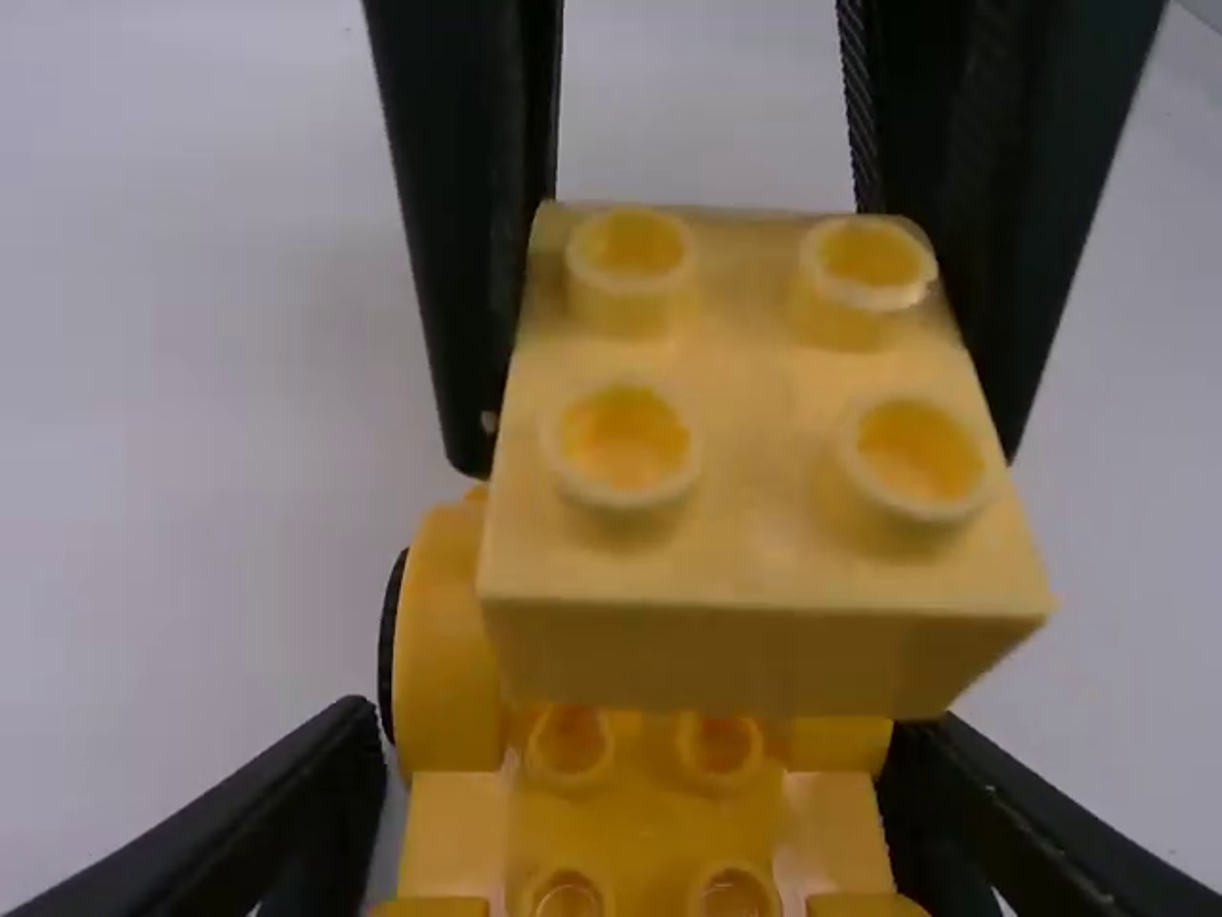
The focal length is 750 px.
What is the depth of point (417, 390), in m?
0.144
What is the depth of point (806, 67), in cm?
24.9
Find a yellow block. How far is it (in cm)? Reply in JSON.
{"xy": [757, 514], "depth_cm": 4.6}
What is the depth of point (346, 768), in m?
0.083
